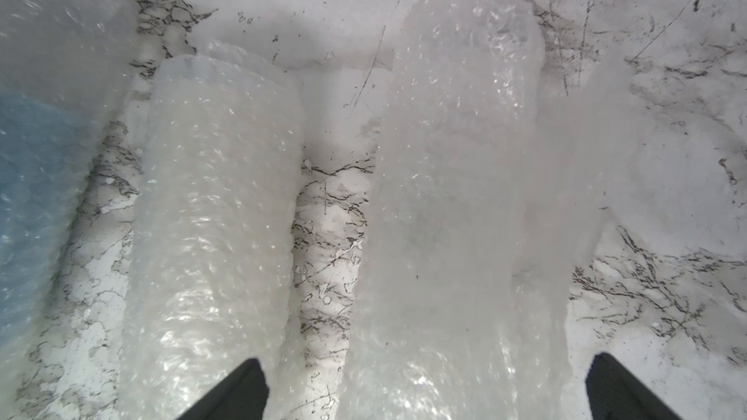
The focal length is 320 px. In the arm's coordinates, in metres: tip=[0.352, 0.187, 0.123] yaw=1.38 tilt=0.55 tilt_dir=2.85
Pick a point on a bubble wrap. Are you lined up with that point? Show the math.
Bubble wrap: pixel (55, 30)
Spot straight below the gripper: (409, 299)
Gap right in the picture ≈ -0.182 m
Gap up in the picture ≈ 0.133 m
Picture right, in the arm's axes = (cos(yaw), sin(yaw)) = (cos(1.38), sin(1.38)) = (0.190, 0.982)
Picture up, in the arm's axes = (-sin(yaw), cos(yaw)) = (-0.982, 0.190)
Move = gap right * picture right + gap up * picture up = -0.182 * (0.190, 0.982) + 0.133 * (-0.982, 0.190) = (-0.165, -0.153) m
New position = tip + move = (0.352, 0.187) + (-0.165, -0.153) = (0.187, 0.034) m
Distance to move = sqrt((-0.165)^2 + (-0.153)^2) = 0.225 m
Lined up (within 0.02 m)? 0.225 >= 0.02, so no
